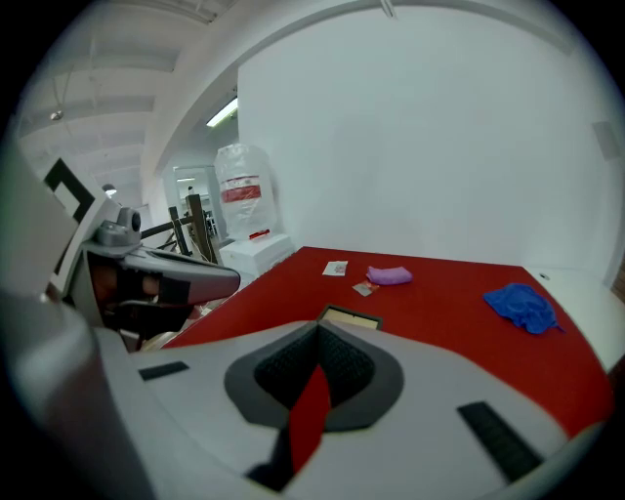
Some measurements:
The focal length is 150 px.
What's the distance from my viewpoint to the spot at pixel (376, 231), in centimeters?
64.5 cm

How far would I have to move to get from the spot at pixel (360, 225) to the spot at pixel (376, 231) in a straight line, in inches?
3.1 in

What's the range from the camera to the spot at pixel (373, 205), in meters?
0.611 m

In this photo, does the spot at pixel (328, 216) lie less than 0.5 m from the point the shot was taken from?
no

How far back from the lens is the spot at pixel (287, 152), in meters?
0.699 m

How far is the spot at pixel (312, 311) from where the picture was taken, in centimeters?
39.3 cm

